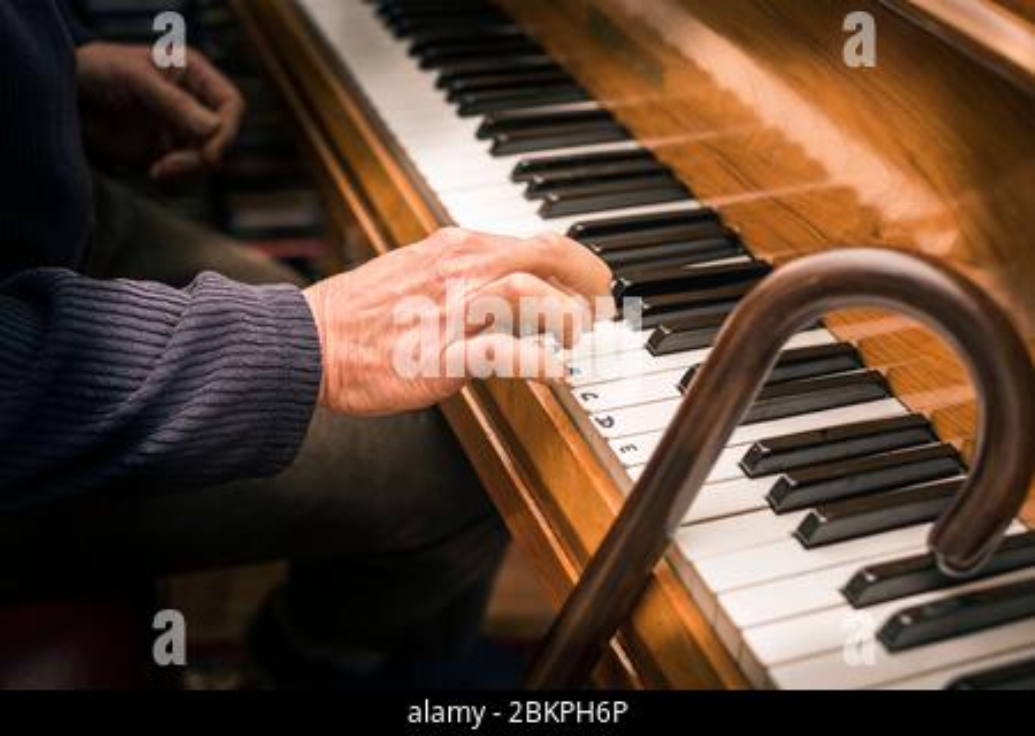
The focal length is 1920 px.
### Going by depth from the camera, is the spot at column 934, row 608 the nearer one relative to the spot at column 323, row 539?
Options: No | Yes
Yes

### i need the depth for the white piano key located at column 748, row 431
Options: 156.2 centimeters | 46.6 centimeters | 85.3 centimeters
85.3 centimeters

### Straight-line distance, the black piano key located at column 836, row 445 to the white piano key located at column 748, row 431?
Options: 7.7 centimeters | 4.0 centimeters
4.0 centimeters

